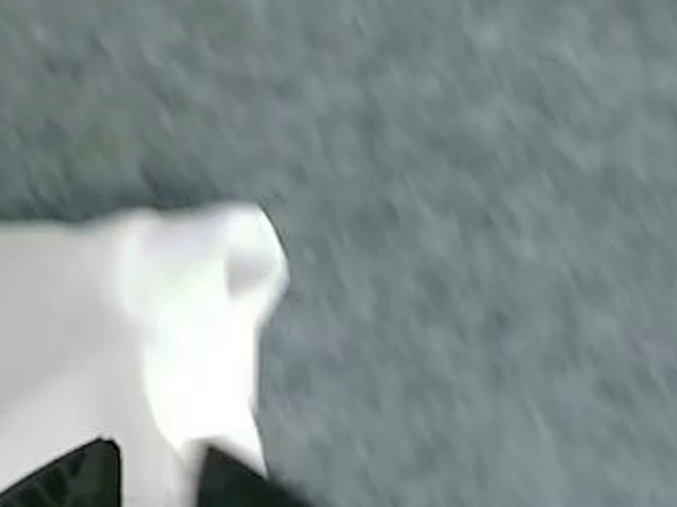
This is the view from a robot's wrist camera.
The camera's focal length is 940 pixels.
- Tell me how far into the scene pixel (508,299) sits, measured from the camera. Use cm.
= 20.1
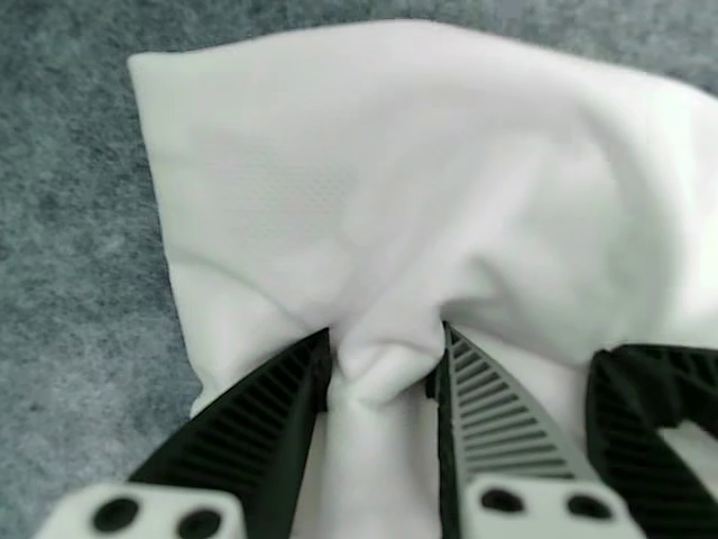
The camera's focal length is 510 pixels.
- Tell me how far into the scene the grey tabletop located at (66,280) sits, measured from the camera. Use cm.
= 13.2
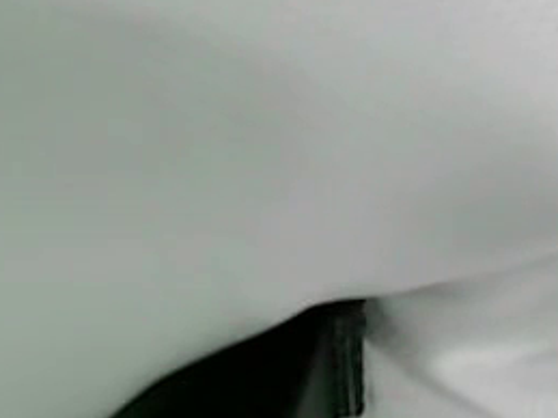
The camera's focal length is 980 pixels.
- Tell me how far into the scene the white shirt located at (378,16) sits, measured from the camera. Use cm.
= 12.6
